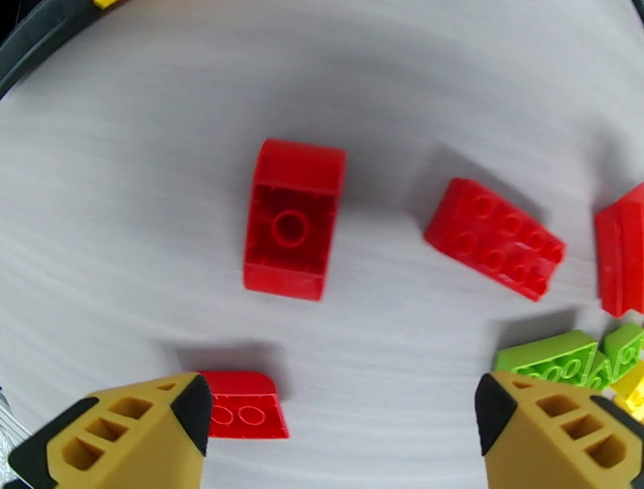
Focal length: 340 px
Suppose this picture is shown in an ordinary, unmirrored preview. Does the long red brick at <492, 239> appear on the right or left side of the upturned red brick at <292, 231>? right
Suppose the long red brick at <492, 239> slid a tiny bit left within the picture. Would its on-screen distance from the upturned red brick at <292, 231> grow? no
Would an arrow drawn from the gripper pointing toward the small red brick at <245, 414> aim to the right or left? left
